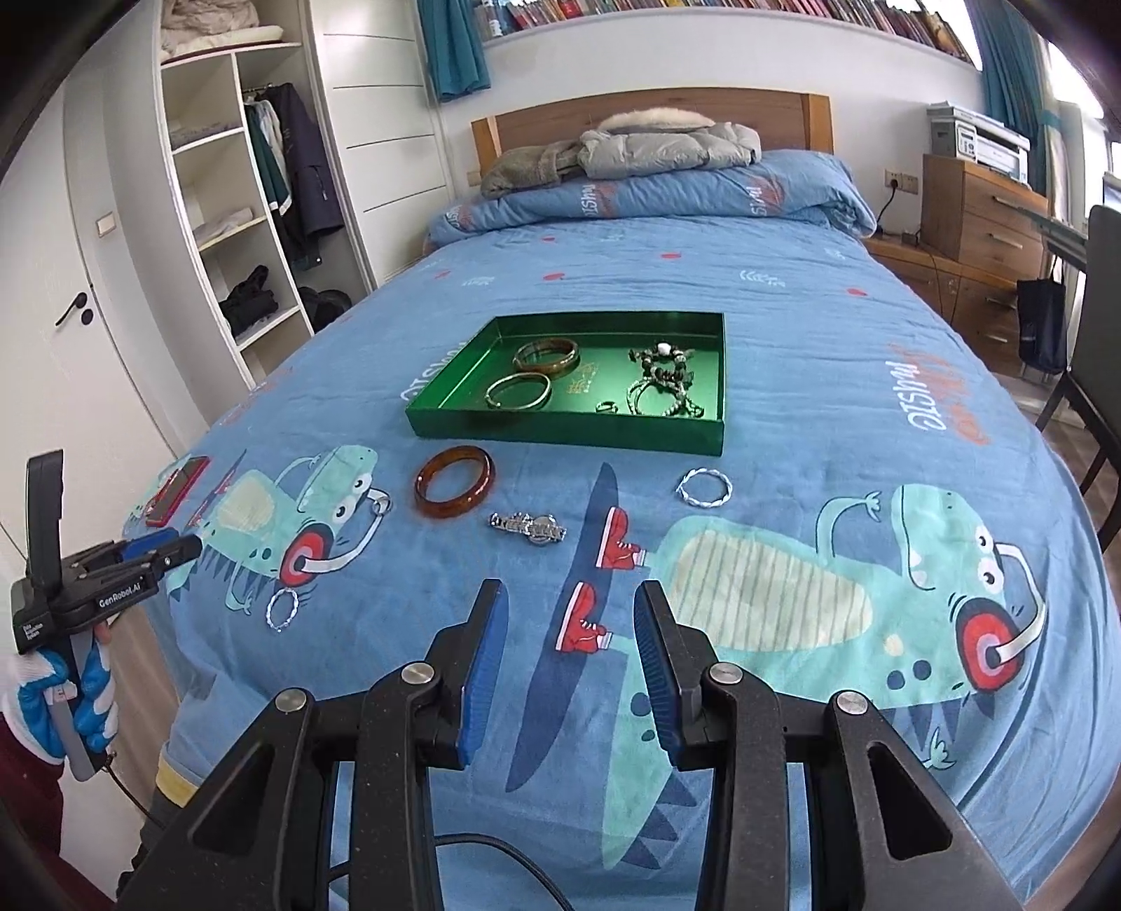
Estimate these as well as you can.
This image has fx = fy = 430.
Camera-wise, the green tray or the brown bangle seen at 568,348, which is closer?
green tray

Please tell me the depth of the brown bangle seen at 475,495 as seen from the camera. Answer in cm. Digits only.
34.1

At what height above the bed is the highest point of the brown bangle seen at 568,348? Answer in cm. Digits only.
1.6

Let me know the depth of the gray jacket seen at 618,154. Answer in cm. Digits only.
109.8

